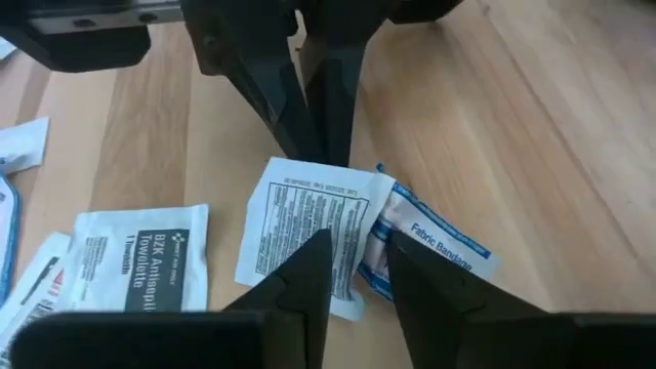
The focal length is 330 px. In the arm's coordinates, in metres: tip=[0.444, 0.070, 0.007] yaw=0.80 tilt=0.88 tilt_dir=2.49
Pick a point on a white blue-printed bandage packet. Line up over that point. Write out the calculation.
White blue-printed bandage packet: at (406, 215)
Spot straight below the gripper: (360, 240)
Offset right in the image ~ 0.015 m
Offset up in the image ~ 0.008 m
Image right, in the arm's axes = (cos(yaw), sin(yaw)) = (cos(0.80), sin(0.80)) = (0.697, 0.717)
Image up, in the arm's axes = (-sin(yaw), cos(yaw)) = (-0.717, 0.697)
Move = offset right * image right + offset up * image up = 0.015 * (0.697, 0.717) + 0.008 * (-0.717, 0.697) = (0.005, 0.016) m
Target = tip + move = (0.444, 0.070) + (0.005, 0.016) = (0.449, 0.086) m
Length of the move = sqrt(0.005**2 + 0.016**2) = 0.017 m
Already lined up (within 0.02 m)? 0.017 < 0.02, so yes
